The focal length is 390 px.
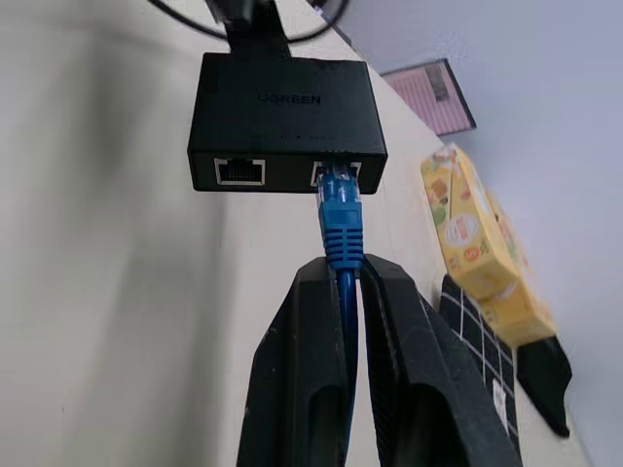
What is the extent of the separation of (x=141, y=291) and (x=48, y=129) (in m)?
0.088

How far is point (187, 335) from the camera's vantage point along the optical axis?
18.0 centimetres

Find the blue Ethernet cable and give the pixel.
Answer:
(341,220)

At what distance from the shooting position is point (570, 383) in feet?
1.888

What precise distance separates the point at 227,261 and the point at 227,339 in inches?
1.74

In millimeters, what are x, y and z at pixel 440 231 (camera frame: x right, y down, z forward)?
(170, -3, 486)

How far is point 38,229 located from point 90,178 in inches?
1.45

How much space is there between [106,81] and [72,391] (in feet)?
0.547

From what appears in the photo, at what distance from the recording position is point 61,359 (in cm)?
14.0

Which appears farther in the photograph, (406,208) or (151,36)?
(406,208)

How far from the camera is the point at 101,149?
0.635ft

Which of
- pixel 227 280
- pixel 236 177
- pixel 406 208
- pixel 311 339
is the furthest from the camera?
pixel 406 208

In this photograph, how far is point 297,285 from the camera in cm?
8.0

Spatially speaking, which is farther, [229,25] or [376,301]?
[229,25]

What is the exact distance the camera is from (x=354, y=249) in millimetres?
97

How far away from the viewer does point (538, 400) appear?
458 mm

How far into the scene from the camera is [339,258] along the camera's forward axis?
96mm

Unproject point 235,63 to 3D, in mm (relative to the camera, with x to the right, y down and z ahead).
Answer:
(-26, -61, 138)
